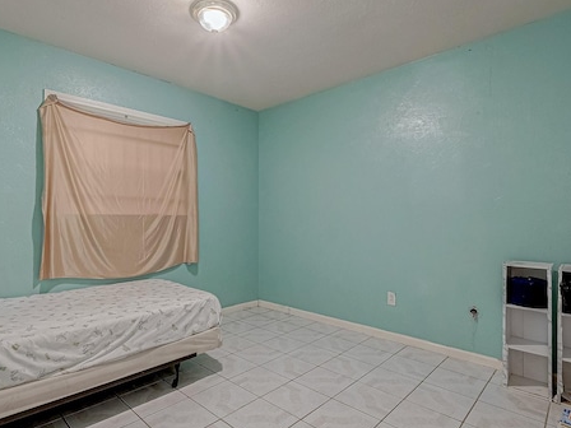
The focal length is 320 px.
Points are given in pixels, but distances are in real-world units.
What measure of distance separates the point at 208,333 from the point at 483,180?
8.05 ft

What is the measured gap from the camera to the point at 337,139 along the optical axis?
3.60m

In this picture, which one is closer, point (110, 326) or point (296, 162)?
point (110, 326)

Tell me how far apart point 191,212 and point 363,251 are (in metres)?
1.85

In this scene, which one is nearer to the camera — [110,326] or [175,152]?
[110,326]

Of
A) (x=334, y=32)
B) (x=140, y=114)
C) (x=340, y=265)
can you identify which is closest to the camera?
(x=334, y=32)

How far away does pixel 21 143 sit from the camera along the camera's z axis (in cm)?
228

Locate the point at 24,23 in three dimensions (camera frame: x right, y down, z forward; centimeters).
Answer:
(-191, -139, 216)

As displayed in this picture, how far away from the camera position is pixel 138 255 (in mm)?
2973

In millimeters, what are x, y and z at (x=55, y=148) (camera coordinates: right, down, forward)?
(-1863, -530, 2409)

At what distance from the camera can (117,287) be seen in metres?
2.64

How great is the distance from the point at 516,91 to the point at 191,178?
290 cm

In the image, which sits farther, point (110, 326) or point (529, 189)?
point (529, 189)

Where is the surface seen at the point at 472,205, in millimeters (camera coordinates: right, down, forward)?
(1482, -66, 2821)

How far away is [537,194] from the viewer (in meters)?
2.58

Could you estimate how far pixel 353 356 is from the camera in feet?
9.26

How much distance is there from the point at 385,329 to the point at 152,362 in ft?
7.24

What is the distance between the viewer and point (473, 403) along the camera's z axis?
219 cm

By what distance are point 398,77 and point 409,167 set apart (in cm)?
86

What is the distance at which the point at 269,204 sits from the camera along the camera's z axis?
4.21m

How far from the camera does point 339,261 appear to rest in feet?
11.8

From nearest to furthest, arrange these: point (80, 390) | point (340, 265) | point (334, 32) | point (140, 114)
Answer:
point (80, 390), point (334, 32), point (140, 114), point (340, 265)

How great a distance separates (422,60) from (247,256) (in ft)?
9.20
